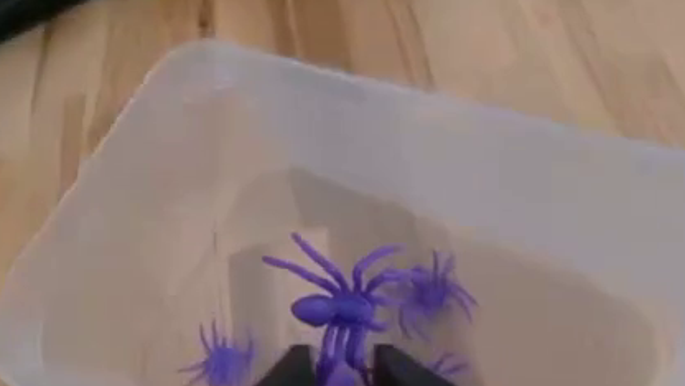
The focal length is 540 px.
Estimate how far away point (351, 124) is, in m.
0.215
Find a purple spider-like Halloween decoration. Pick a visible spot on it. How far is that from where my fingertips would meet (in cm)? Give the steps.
Where the fingertips would meet: at (350, 365), depth: about 10.9 cm
Purple spider-like Halloween decoration: at (428, 289), depth: about 18.6 cm
Ahead = object depth - fingertip depth = 18.6 - 10.9 = 7.7 cm
Right of the fingertips: about 3.5 cm
Down from the fingertips: about -1.3 cm
Total distance = sqrt(ahead^2 + right^2 + down^2) = sqrt(7.7^2 + 3.5^2 + (-1.3)^2) = 8.6 cm
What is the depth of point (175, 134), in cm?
20.5
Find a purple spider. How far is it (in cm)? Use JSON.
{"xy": [224, 368], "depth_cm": 20.5}
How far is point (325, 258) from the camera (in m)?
0.206
